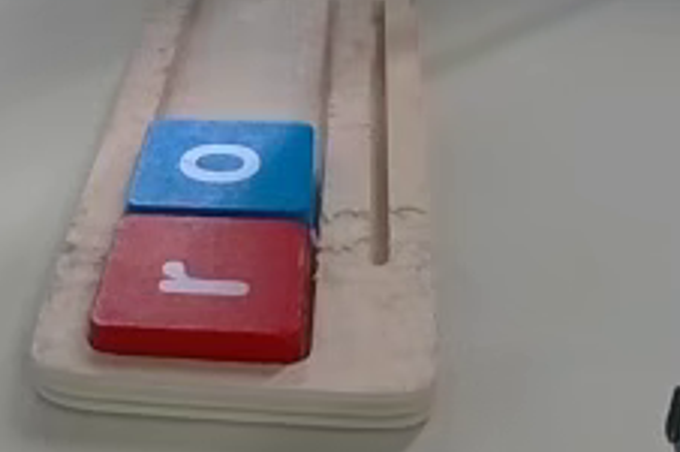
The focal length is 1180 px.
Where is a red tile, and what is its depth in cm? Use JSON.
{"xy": [212, 290], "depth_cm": 17.8}
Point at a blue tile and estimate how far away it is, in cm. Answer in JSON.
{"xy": [233, 170], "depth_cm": 20.5}
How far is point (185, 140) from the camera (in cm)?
21.5
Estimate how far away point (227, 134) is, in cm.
21.5
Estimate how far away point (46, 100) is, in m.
0.254
